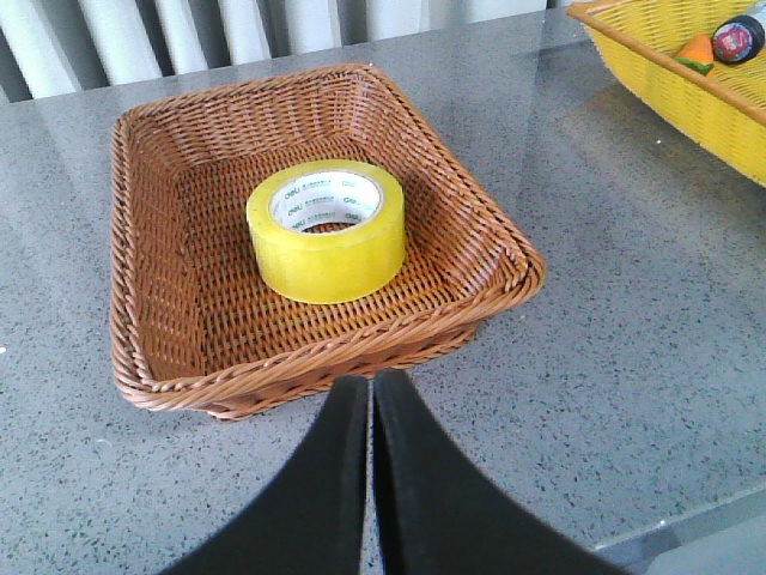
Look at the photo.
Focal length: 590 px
From this photo, how wide is the tape, in meters? Number only. Answer: 0.102
whats closer to the camera the yellow basket at <719, 110> or the tape Answer: tape
What's the camera depth reading for the brown basket at <206, 340>, in meters? Number only. Answer: 0.379
